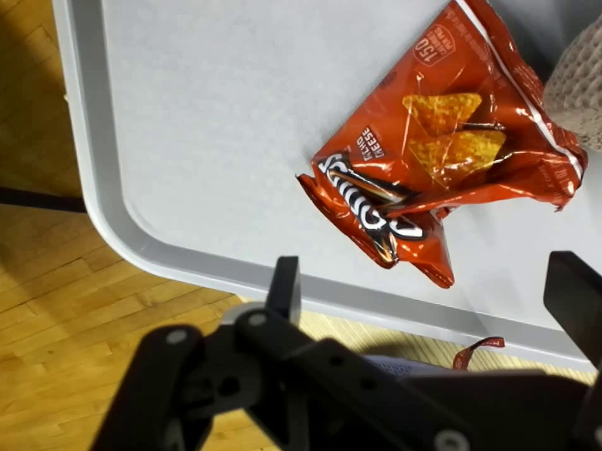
[request] Please report the distance between the lens and the grey tray at 194,124.
[reply] 11.8 in
[request] what depth is the red chip bag at 453,124 at
[reply] 8.6 in
[request] Which is closer: the spot at 359,392, the spot at 359,33?
[reply] the spot at 359,392
[request] Let me know the depth of the spot at 584,20.
[reply] 8.5 in
[request] Need depth of the spot at 41,148 from the camera.
[reply] 49.0 in
[request] Camera distance of the spot at 303,212?
[reply] 12.3 in
[request] Judge whether the spot at 342,270 lies more than 8 in away from the camera.
[reply] yes
[request] From where this photo was taken, how far away is the spot at 333,240?
[reply] 12.5 in
